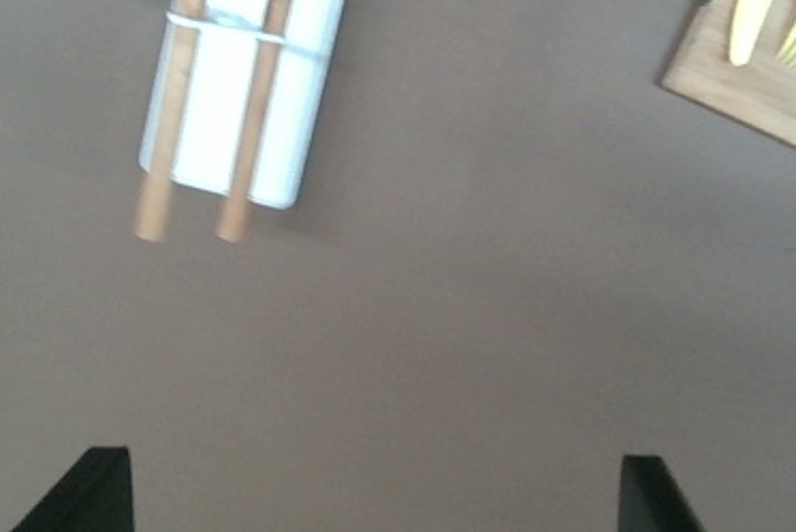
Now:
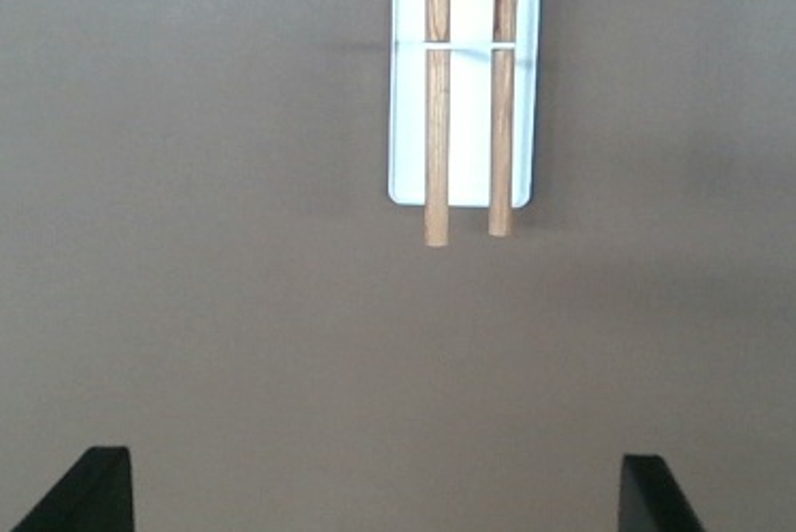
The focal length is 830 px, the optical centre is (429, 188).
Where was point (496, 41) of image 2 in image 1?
[263, 31]
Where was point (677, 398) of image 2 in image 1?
[406, 434]
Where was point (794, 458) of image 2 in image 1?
[510, 513]
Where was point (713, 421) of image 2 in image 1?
[438, 464]
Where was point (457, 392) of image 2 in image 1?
[179, 384]
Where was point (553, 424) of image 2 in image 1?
[274, 436]
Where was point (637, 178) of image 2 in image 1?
[409, 203]
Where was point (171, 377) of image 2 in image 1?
out of view
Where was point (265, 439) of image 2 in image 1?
out of view
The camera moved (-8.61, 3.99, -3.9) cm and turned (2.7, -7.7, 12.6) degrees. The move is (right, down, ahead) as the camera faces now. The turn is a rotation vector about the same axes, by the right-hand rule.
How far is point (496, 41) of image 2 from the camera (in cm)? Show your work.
Same point in image 1: (263, 31)
Lens distortion: small
With the camera's turn undone = (263, 31) rotated by (-2.7, 7.7, -12.6) degrees = (351, 100)
Parallax in x = 351 - 496 = -145 px
Pixels from centre = 351 - 429 = -78 px
Depth = (focal length × move right - pixels from centre × move ahead) / parallax = (830 × (-8.61) - (-78) × (-3.9)) / (-145) = (-7146.3 - 304.2) / (-145) = -7450.5 / (-145) = 51.4 cm
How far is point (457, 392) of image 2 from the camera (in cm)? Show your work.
Same point in image 1: (179, 384)
Lens distortion: small
With the camera's turn undone = (179, 384) rotated by (-2.7, 7.7, -12.6) degrees = (345, 457)
Parallax in x = 345 - 457 = -112 px
Pixels from centre = 345 - 429 = -84 px
Depth = (focal length × move right - pixels from centre × move ahead) / parallax = (830 × (-8.61) - (-84) × (-3.9)) / (-112) = (-7146.3 - 327.6) / (-112) = -7473.9 / (-112) = 66.7 cm
